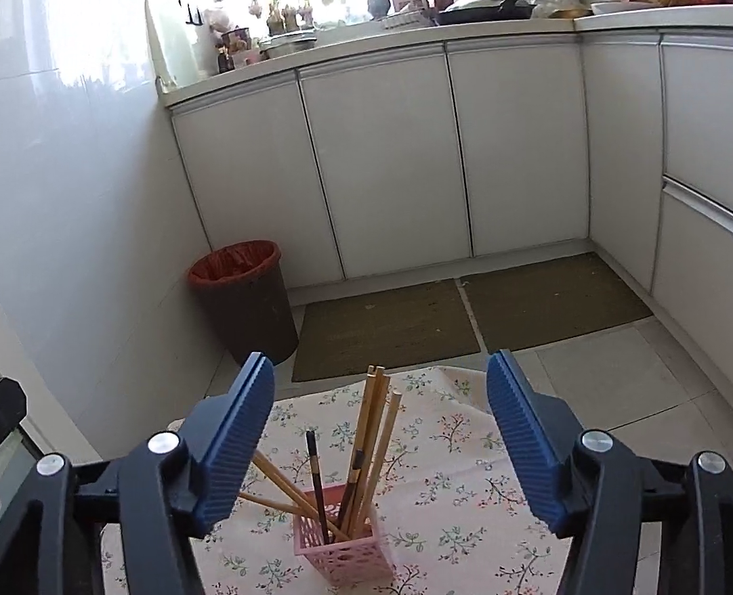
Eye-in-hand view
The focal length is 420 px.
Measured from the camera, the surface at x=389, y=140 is 1.09m away.
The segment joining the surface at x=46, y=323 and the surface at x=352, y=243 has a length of 0.89m.
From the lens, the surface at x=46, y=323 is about 0.57m away.
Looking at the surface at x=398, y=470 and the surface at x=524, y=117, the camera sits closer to the surface at x=398, y=470.
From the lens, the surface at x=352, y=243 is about 1.26m away.
